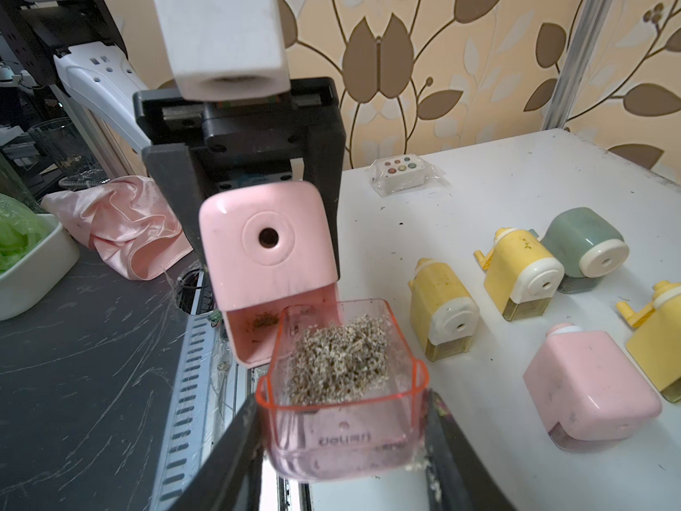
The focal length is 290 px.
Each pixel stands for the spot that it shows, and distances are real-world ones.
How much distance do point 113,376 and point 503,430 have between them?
1.377 feet

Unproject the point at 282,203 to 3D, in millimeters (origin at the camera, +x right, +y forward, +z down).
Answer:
(-24, 121, -21)

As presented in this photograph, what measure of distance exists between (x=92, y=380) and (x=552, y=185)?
747 mm

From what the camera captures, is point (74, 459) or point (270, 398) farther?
point (74, 459)

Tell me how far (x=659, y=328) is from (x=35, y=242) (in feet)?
2.664

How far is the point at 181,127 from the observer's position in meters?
0.143

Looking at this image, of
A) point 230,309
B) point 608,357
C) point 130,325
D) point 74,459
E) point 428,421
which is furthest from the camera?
point 130,325

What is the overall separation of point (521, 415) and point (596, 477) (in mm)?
60

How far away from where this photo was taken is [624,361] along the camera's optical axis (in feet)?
0.724

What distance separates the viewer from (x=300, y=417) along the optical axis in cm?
8.6

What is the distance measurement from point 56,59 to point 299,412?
412 millimetres

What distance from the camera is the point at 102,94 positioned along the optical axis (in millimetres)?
296

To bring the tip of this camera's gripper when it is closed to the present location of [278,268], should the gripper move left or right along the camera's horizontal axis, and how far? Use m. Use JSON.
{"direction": "left", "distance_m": 0.028}

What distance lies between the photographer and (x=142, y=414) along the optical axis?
0.304 meters

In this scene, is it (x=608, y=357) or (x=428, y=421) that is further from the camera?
(x=608, y=357)

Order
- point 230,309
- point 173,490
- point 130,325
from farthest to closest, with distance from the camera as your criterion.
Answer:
1. point 130,325
2. point 173,490
3. point 230,309

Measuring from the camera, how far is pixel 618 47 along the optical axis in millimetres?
556

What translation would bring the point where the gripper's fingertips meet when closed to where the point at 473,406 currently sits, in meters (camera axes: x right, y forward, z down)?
(0.128, 0.184, 0.088)

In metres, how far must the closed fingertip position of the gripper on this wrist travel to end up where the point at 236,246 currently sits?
0.073

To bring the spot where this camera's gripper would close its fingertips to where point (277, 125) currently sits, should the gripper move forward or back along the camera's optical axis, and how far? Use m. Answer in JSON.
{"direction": "forward", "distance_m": 0.046}

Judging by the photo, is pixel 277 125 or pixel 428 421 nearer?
pixel 428 421

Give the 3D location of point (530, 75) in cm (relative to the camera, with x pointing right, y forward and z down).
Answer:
(43.4, 64.2, -38.5)

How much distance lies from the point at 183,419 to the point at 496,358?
1.098 feet

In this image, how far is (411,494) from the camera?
24.0cm

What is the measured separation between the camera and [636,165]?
540 millimetres

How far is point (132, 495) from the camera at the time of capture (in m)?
0.257

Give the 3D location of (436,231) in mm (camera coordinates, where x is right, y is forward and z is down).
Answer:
(156, 462, -38)
